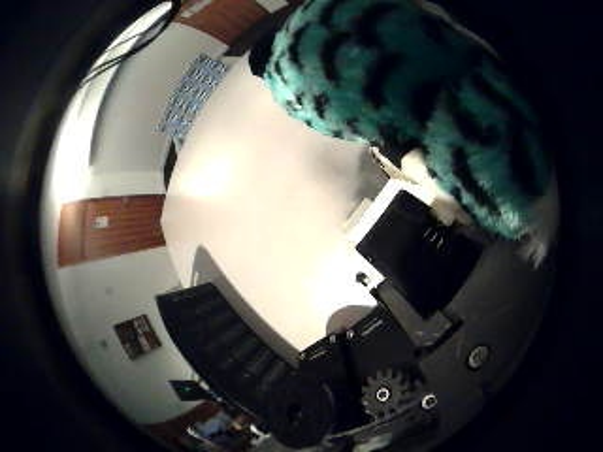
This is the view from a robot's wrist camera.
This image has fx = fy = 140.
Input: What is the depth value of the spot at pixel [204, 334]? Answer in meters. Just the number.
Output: 0.18
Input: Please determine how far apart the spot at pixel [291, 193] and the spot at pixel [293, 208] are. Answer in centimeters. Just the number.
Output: 2
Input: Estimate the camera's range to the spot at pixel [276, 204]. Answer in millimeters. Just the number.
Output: 194
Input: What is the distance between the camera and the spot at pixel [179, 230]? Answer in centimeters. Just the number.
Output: 37
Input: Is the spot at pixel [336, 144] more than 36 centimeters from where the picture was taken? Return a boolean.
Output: False
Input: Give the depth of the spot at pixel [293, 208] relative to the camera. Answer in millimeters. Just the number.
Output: 183
